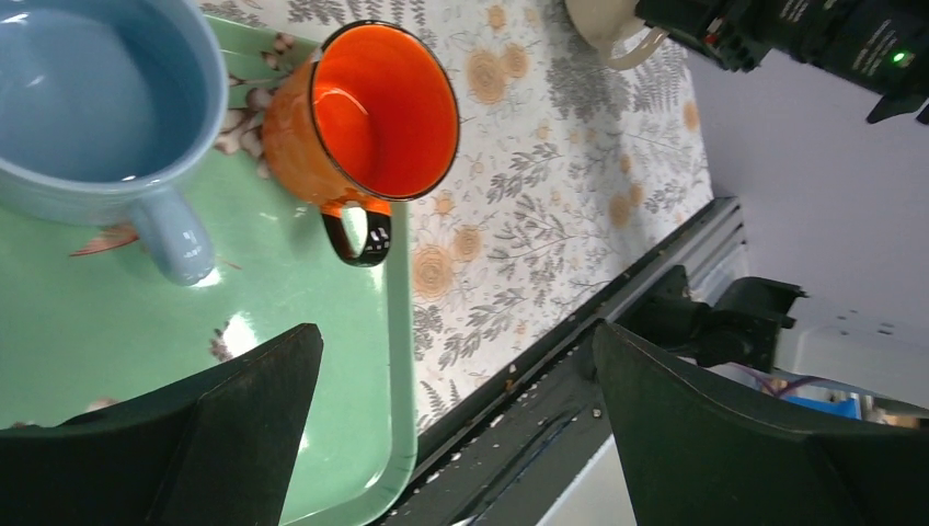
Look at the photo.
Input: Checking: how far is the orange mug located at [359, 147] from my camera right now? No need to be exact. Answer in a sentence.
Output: From where the picture was taken, the orange mug located at [359, 147] is about 12 in away.
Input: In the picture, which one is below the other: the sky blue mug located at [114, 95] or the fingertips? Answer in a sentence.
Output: In the picture, the fingertips are below the sky blue mug located at [114, 95].
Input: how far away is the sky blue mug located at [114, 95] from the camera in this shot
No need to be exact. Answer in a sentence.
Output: Judging by eye, the sky blue mug located at [114, 95] is 9 in from the camera.
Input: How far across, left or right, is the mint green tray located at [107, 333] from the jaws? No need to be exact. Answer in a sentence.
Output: The left/right displacement of the mint green tray located at [107, 333] relative to the tool tip is 7 in to the left.
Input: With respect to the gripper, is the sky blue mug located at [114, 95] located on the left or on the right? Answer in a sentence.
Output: In the photo, the sky blue mug located at [114, 95] is found to the left of the gripper.
